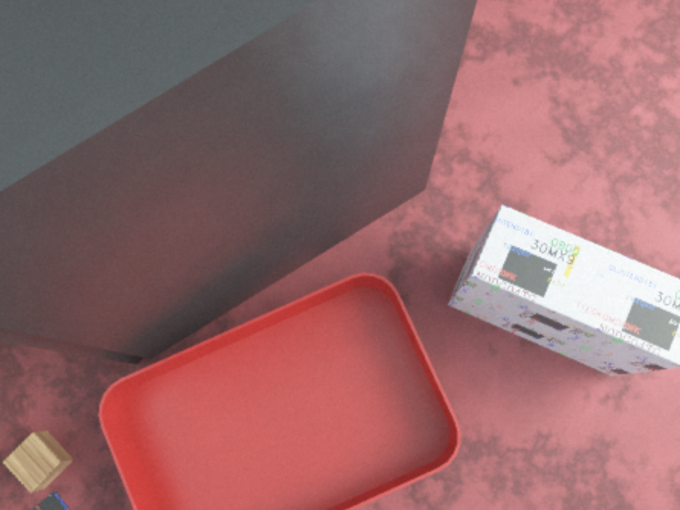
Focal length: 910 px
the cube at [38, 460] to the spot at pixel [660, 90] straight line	69.7 centimetres
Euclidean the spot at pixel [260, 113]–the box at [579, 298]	33.0 centimetres
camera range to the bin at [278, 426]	86.6 centimetres
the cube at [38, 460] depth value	83.2 centimetres
